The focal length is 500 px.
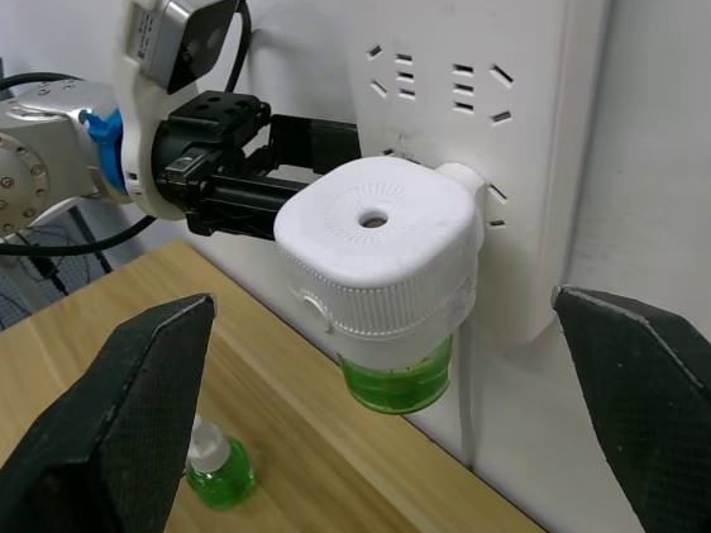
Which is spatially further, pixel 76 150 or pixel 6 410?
pixel 6 410

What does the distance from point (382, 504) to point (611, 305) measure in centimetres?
29.5

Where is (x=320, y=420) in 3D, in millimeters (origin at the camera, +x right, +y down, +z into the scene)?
(-28, 121, 385)

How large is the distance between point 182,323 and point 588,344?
0.241ft

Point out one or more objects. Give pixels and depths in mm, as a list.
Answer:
- mosquito repellent heater [376, 250]: 129 mm

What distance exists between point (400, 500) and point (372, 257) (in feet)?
0.87

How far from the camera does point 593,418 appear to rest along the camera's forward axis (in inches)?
3.56

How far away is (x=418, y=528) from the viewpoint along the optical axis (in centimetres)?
32.2

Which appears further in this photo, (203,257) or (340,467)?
(203,257)

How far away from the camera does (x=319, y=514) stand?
334 millimetres

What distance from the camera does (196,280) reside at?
0.54m

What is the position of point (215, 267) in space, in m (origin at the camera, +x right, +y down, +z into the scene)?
(-0.162, 0.002, 0.563)

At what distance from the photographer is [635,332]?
0.253 feet

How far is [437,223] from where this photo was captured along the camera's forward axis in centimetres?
13.4

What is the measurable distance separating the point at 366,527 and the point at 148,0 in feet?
1.05

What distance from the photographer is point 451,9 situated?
137mm

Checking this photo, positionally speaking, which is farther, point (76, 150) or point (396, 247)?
point (76, 150)

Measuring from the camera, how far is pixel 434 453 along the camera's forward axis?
357 millimetres
